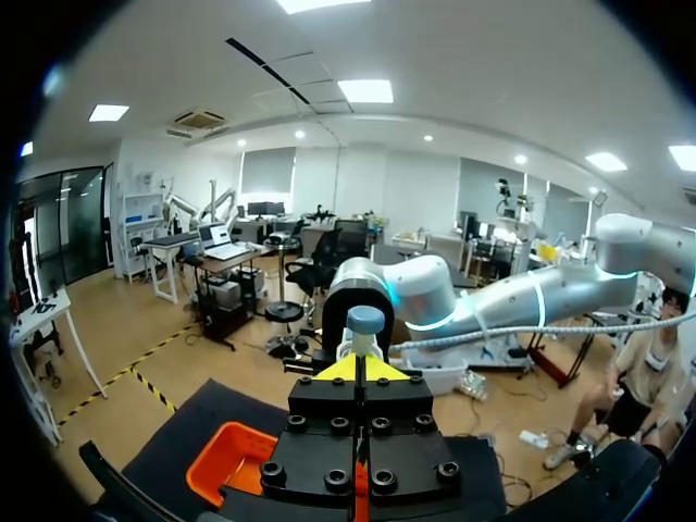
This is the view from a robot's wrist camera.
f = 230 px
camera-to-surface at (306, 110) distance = 9ft
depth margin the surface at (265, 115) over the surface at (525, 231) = 4ft
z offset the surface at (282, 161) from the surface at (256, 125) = 6ft
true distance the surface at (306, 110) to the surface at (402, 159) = 8ft
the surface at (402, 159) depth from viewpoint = 14ft
